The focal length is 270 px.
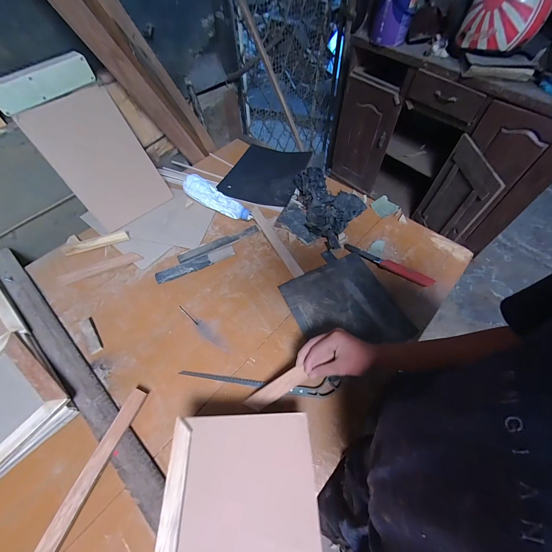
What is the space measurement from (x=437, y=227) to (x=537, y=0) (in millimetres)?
776

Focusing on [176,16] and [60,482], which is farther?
[176,16]

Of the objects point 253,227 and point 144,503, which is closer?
point 144,503

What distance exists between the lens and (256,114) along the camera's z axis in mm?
1328

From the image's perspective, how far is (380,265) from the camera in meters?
0.676

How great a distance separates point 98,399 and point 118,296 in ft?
0.751

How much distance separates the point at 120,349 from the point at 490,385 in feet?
2.040

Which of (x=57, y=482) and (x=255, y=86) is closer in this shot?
(x=57, y=482)

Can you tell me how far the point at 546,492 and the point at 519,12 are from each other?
1372mm

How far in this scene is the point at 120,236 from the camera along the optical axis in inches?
28.09

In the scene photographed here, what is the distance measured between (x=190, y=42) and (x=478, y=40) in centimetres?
98.9

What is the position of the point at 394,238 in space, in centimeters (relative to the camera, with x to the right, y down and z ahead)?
(32.3, -10.3, 73.4)

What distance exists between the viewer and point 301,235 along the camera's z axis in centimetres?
73.9

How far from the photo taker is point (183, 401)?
530mm

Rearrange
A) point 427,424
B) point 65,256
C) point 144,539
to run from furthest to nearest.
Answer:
point 65,256
point 144,539
point 427,424

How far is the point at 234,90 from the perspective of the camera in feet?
3.332

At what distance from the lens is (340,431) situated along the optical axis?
1.649 ft

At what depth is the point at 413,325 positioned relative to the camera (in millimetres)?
583

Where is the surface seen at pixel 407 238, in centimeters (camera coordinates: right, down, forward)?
(35.7, -10.2, 73.1)

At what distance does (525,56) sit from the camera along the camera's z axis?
0.924 m

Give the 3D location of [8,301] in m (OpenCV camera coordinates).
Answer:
(-0.598, 0.057, 0.599)

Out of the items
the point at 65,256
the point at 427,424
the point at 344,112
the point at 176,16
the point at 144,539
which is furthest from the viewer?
the point at 344,112

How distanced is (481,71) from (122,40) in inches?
44.78
